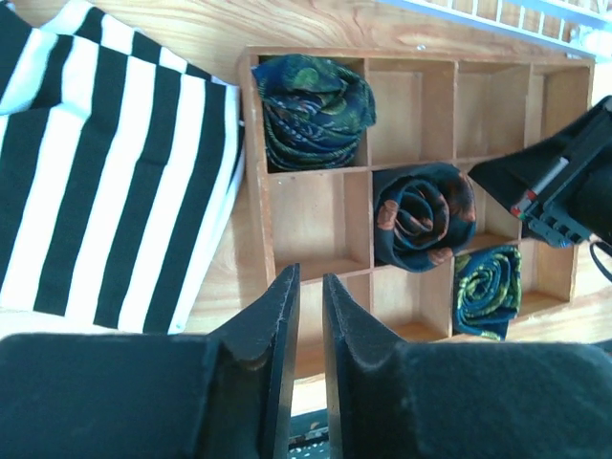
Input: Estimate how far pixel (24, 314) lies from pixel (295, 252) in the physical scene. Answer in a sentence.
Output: It comes to 20.6 centimeters.
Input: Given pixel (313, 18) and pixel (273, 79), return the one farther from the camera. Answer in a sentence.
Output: The more distant is pixel (313, 18).
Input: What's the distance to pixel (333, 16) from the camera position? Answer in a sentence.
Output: It's roughly 31.1 centimeters from the lens.
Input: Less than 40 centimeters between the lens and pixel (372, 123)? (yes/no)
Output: yes
